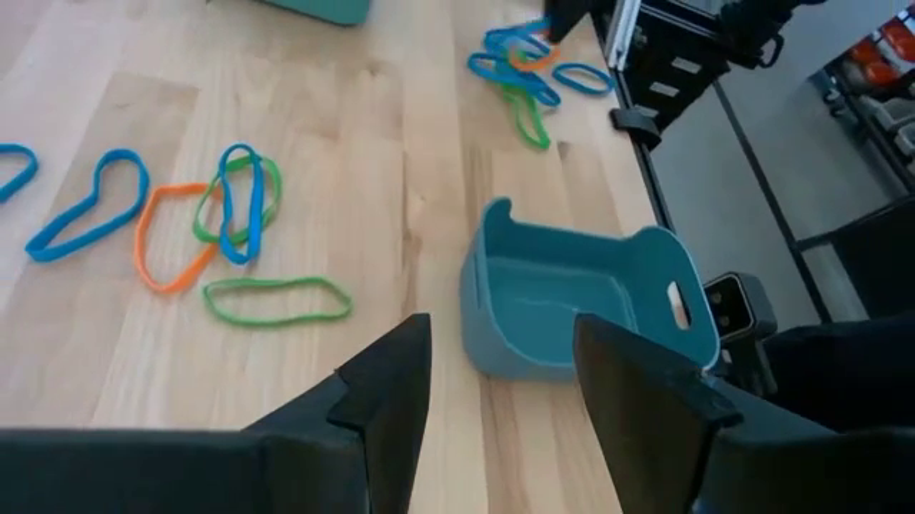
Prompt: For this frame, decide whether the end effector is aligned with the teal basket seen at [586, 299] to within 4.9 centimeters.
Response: no

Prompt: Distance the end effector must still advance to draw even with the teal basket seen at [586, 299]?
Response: 0.210 meters

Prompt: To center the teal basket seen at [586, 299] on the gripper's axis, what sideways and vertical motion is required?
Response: right by 0.080 meters; down by 0.085 meters

